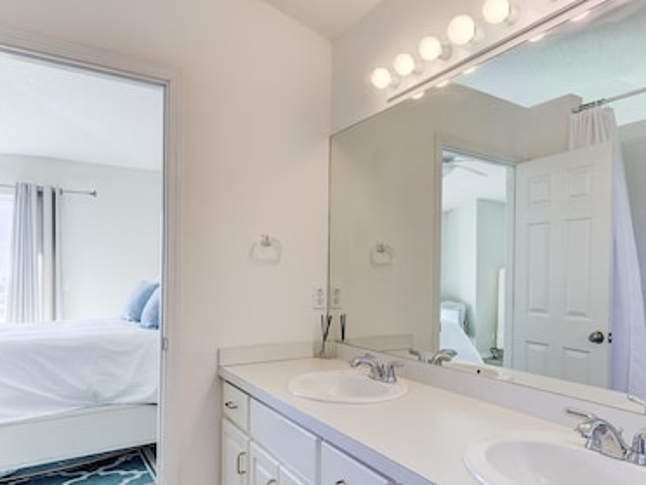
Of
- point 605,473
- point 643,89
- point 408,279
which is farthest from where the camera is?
point 408,279

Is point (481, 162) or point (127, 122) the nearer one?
point (481, 162)

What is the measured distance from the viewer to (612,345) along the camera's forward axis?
3.94 ft

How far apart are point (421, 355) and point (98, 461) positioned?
2284 millimetres

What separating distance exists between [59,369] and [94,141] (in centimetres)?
231

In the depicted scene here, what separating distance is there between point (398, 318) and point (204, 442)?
0.98 m

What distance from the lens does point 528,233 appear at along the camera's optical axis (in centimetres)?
147

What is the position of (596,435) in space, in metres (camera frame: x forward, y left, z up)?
(1.00, -0.62, -0.44)

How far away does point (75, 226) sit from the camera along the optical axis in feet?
16.9

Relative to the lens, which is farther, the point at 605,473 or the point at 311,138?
the point at 311,138

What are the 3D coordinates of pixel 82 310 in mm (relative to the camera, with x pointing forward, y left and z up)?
(5126, 2472, -723)

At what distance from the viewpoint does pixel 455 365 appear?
5.39 ft

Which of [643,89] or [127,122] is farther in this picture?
[127,122]

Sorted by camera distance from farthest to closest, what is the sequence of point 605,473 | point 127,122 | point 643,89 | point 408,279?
point 127,122
point 408,279
point 643,89
point 605,473

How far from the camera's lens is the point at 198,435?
2013 mm

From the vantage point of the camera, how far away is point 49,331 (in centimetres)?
339

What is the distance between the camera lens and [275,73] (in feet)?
7.43

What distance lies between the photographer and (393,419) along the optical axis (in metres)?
1.28

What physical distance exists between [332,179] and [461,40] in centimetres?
93

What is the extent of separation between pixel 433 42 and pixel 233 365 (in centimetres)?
152

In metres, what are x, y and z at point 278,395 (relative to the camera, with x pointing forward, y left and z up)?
(1.55, 0.14, -0.51)

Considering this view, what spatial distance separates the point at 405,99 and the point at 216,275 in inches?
42.7

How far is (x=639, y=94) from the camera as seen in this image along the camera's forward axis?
1195mm
